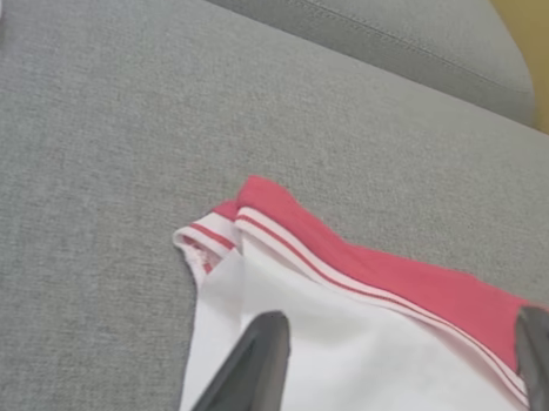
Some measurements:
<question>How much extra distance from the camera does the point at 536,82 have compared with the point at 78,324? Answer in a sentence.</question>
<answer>The gap is 570 millimeters.</answer>
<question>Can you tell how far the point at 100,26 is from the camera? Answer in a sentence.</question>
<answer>I'd say 319 millimeters.</answer>
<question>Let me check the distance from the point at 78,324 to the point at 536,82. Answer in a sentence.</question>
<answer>It comes to 737 millimeters.</answer>
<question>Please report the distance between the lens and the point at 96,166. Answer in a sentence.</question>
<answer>I'd say 241 millimeters.</answer>
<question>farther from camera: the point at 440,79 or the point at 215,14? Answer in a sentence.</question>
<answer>It's the point at 440,79.</answer>
